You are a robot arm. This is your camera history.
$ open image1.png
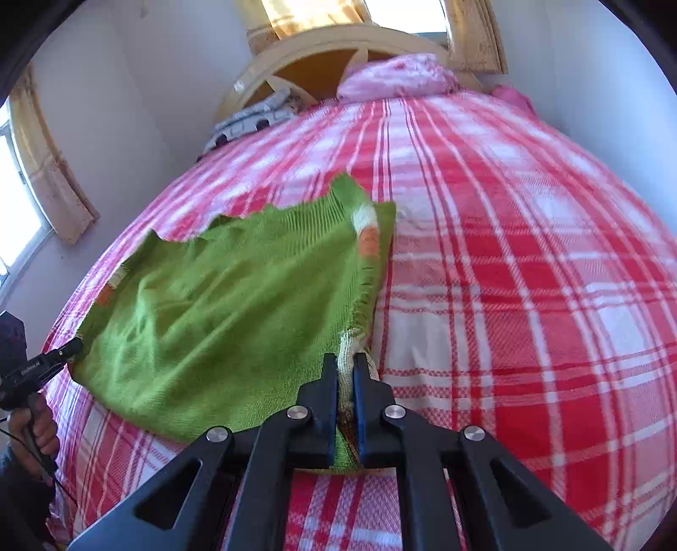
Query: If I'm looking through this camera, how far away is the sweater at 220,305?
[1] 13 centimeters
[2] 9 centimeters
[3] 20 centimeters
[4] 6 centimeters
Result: 3
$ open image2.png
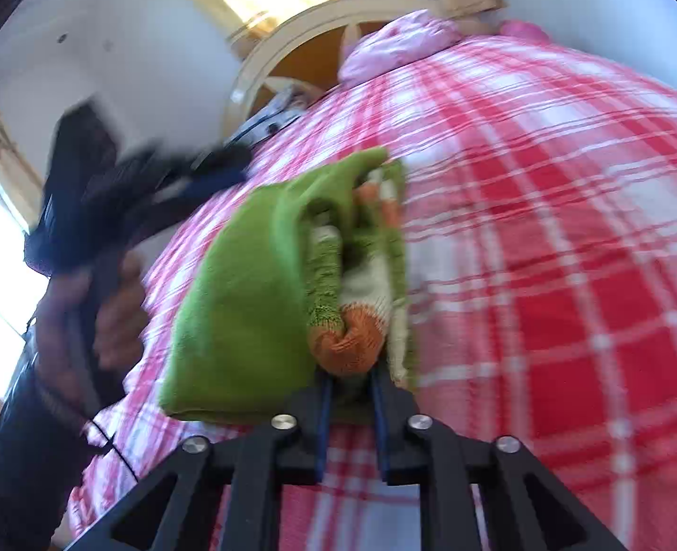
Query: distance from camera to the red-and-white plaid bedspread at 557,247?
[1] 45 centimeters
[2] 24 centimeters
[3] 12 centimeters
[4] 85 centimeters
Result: 3
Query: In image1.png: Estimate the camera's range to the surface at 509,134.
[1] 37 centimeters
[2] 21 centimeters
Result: 1
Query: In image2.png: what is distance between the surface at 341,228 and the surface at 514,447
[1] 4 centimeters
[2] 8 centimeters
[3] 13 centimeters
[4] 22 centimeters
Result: 3
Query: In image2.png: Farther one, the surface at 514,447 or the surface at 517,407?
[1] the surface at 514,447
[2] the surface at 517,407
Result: 2
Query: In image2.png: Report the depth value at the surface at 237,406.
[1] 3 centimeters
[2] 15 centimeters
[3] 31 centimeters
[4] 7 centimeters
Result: 2
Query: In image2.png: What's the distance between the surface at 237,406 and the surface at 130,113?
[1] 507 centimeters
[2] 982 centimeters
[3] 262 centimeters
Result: 3
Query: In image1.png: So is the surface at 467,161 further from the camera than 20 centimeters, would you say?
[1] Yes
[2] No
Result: 1
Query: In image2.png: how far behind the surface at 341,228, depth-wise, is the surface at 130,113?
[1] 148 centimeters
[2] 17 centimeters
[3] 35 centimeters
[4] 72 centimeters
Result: 1
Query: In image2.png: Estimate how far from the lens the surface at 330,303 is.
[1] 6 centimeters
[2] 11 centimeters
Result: 2
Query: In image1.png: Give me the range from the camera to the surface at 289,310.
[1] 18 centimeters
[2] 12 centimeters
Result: 1
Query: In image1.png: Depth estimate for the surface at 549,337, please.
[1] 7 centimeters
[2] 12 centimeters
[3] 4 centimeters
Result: 2
